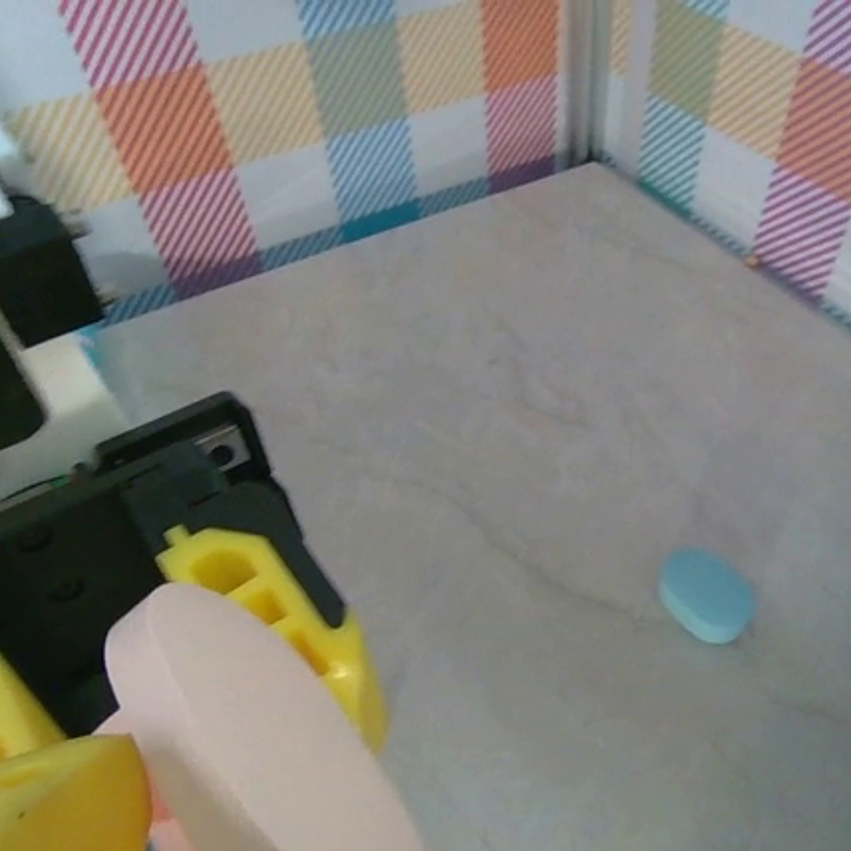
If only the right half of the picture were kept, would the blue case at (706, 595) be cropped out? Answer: No
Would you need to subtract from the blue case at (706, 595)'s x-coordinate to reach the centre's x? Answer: Yes
